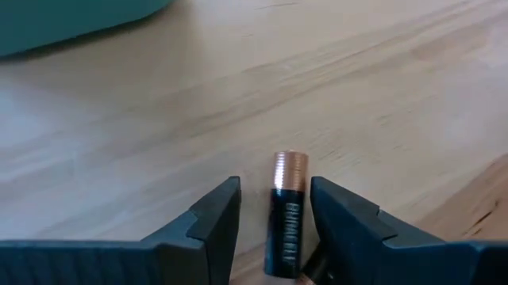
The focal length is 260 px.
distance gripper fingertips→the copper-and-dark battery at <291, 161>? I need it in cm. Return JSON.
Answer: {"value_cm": 1.3}
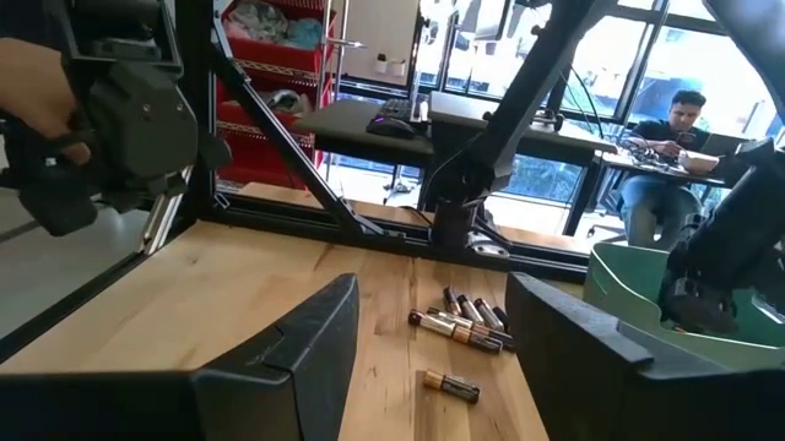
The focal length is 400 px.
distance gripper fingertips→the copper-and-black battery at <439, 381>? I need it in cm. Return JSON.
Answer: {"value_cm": 26.5}
